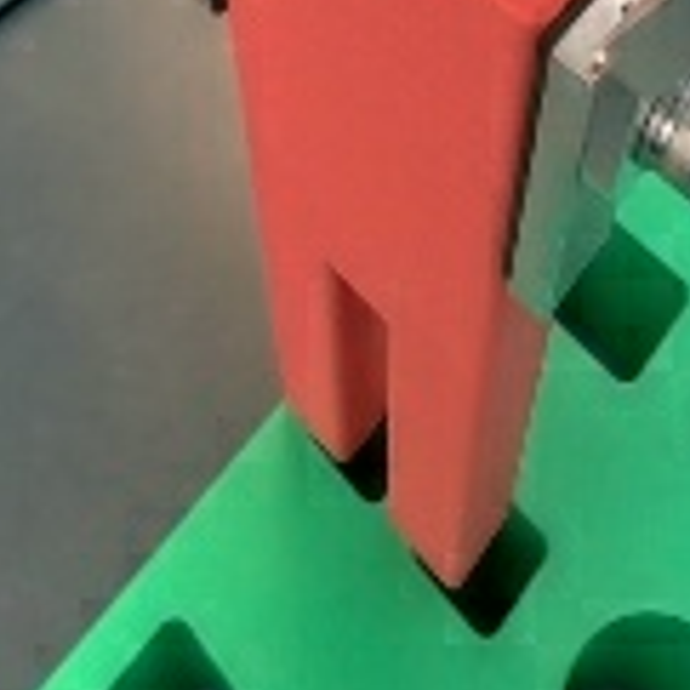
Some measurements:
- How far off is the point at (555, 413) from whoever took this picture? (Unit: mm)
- Maybe 253 mm.
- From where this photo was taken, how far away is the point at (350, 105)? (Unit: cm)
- I'd estimate 14.0 cm.
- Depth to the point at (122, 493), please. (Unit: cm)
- 30.2 cm or so.
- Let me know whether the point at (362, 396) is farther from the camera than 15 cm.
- yes
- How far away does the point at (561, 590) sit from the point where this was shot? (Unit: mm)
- 233 mm.
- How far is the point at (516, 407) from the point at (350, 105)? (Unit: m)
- About 0.066 m.
